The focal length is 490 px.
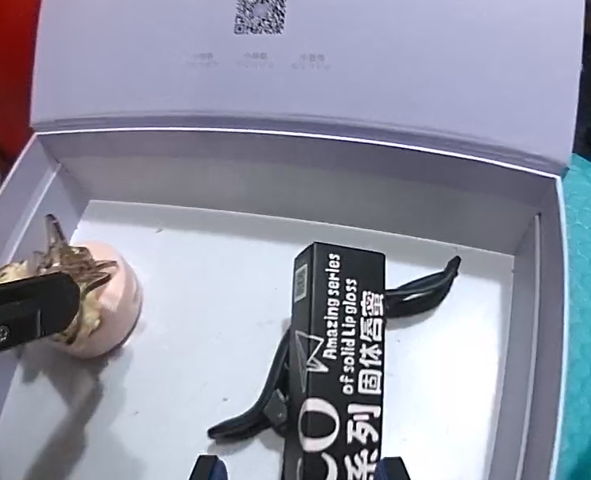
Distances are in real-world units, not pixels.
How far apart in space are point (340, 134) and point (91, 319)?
0.114 meters

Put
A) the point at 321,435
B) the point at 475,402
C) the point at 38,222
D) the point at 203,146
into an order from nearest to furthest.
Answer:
1. the point at 321,435
2. the point at 475,402
3. the point at 203,146
4. the point at 38,222

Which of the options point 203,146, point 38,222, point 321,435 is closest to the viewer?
point 321,435

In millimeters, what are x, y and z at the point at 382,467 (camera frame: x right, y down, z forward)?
(21, 54, 107)

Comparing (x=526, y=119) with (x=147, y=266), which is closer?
(x=526, y=119)

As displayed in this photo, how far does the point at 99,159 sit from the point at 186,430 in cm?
12.7

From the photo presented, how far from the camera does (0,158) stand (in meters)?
0.258

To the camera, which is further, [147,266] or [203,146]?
[147,266]

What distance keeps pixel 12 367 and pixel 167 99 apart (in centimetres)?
14.2

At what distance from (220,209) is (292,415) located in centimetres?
11.1

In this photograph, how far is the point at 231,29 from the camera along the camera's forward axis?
0.559ft

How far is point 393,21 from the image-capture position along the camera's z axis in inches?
6.07

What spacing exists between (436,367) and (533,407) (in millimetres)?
49

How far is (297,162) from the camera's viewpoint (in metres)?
0.185

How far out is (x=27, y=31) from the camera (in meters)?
0.199

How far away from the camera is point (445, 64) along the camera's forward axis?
152 millimetres

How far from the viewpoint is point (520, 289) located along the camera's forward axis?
17.4cm

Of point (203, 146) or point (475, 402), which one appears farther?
point (203, 146)

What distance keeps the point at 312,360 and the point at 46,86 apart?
0.560ft

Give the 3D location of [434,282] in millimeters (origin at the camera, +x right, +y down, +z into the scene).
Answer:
(52, 15, 178)

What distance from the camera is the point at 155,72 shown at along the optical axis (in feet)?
0.596

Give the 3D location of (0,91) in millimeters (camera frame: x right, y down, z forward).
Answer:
(-152, -85, 217)

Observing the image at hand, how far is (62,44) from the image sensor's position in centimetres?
19.2
